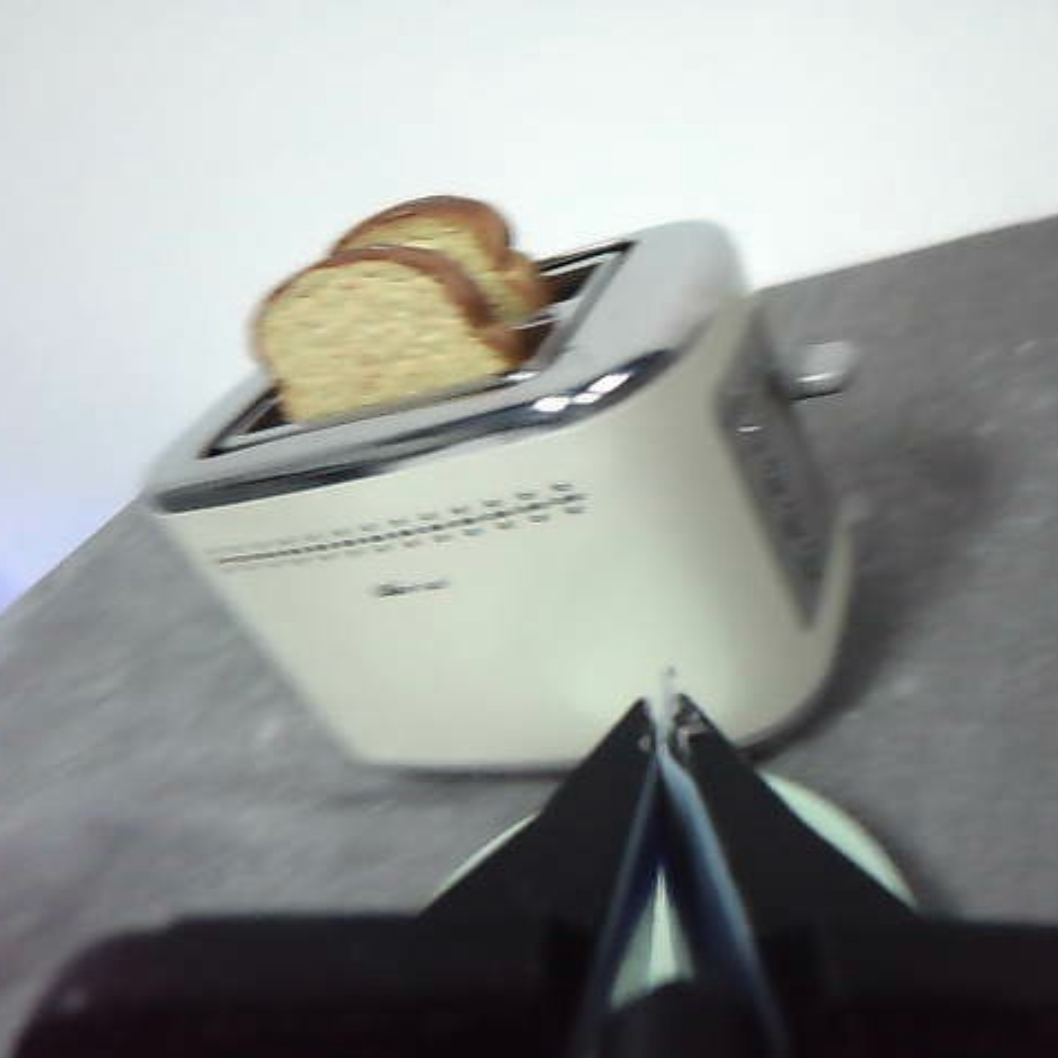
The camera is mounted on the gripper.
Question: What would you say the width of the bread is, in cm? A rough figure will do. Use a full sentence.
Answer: The width of the bread is 5 centimeters.

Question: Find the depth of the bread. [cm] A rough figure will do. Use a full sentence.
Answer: The camera is separated from the bread by 36 centimeters.

